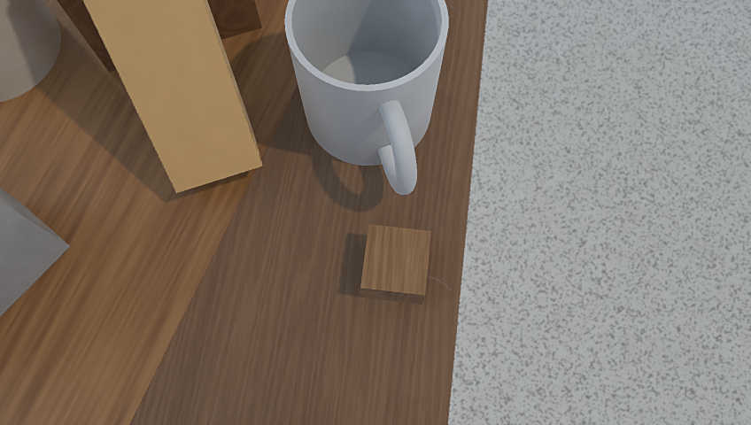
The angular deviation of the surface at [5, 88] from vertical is 1°.
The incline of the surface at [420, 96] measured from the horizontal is 89°.
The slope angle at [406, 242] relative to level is 0°.
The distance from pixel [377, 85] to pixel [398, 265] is 3.5 in.
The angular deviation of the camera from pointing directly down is 19°.
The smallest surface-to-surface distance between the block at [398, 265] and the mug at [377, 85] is 0.6 in.
